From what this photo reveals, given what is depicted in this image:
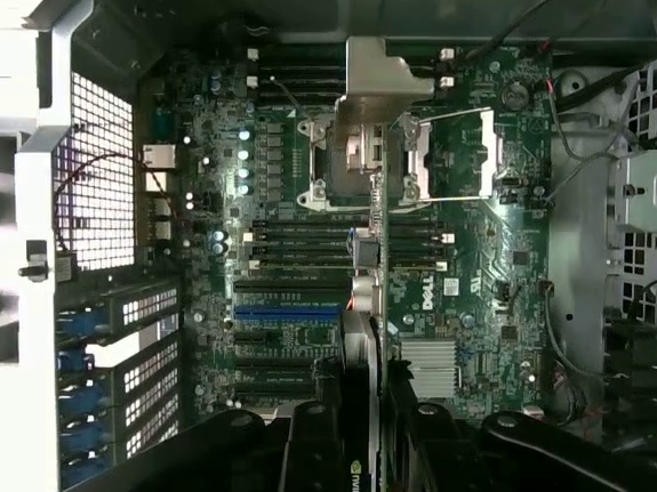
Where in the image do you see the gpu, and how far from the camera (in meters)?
(362,344), 0.147 meters

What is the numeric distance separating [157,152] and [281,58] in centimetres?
11.8

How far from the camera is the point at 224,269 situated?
355 millimetres

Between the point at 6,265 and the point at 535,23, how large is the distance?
454mm

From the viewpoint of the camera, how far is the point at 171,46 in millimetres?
348

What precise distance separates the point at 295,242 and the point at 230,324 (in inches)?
3.24

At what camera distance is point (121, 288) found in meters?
0.274

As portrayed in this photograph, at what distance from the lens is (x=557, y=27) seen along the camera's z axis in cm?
31.4

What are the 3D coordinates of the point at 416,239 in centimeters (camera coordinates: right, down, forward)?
(6.8, -0.5, 34.4)

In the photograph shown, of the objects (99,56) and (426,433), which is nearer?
(426,433)

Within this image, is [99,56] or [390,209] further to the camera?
[390,209]

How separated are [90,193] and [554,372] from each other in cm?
35.0

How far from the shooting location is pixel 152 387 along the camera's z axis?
0.992 feet

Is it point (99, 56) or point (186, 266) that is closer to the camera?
point (99, 56)

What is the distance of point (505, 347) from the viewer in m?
0.347

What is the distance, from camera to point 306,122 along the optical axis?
1.138 feet

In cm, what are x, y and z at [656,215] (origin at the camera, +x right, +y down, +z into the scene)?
(19.5, -1.8, 26.1)

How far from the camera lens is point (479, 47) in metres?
0.311
